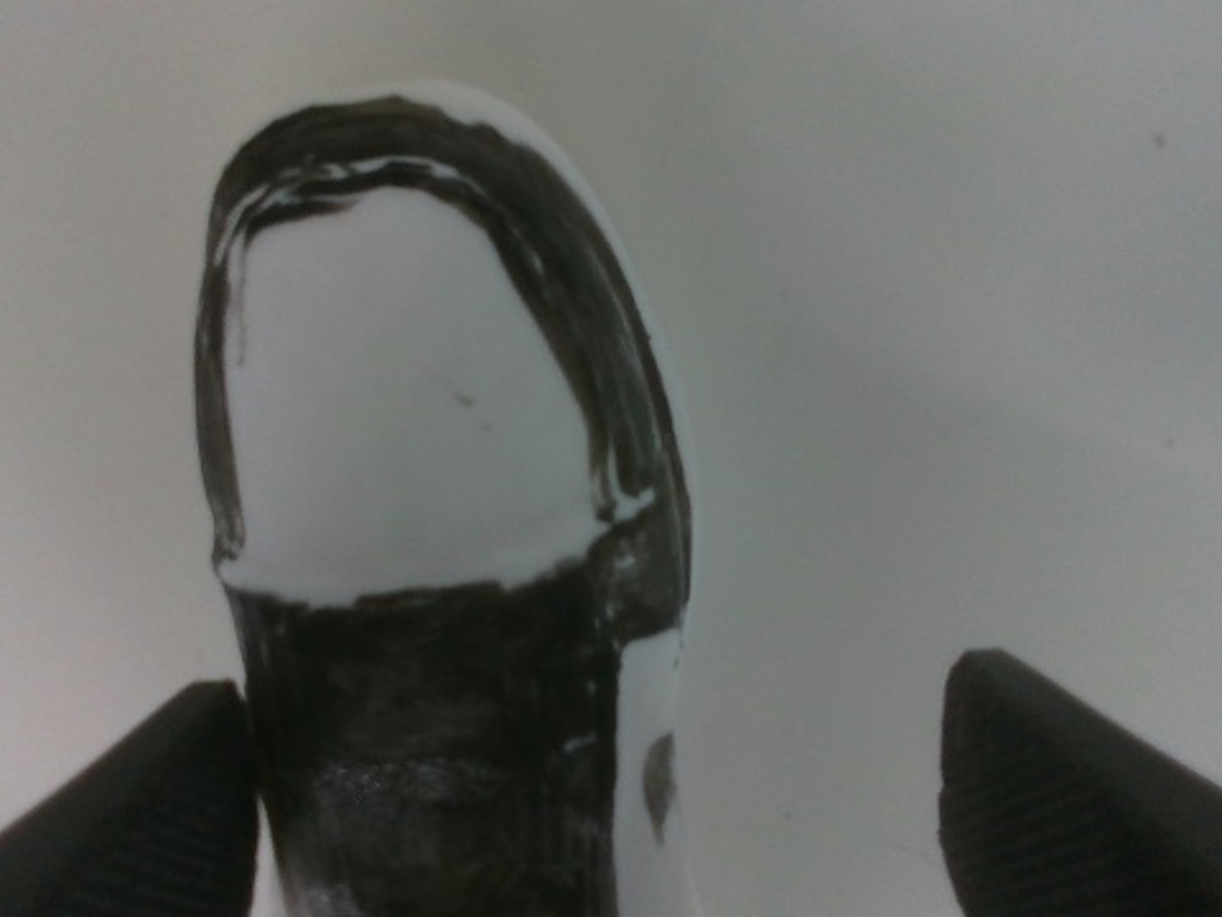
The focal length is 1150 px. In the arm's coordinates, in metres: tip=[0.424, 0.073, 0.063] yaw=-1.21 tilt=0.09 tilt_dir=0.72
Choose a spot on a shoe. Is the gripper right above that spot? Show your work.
Shoe: pixel (459, 612)
Spot straight below the gripper: (619, 741)
Offset right in the image ≈ -0.013 m
Offset up in the image ≈ 0.021 m
Image right, in the arm's axes = (cos(yaw), sin(yaw)) = (cos(-1.21), sin(-1.21)) = (0.353, -0.936)
Image up, in the arm's axes = (-sin(yaw), cos(yaw)) = (0.936, 0.353)
Move = offset right × image right + offset up × image up = -0.013 × (0.353, -0.936) + 0.021 × (0.936, 0.353) = (0.015, 0.020) m
Goal = tip + move = (0.424, 0.073) + (0.015, 0.020) = (0.439, 0.093) m
Length of the move = √(0.015² + 0.020²) = 0.025 m
Lined up (within 0.02 m)? 0.025 ≥ 0.02, so no
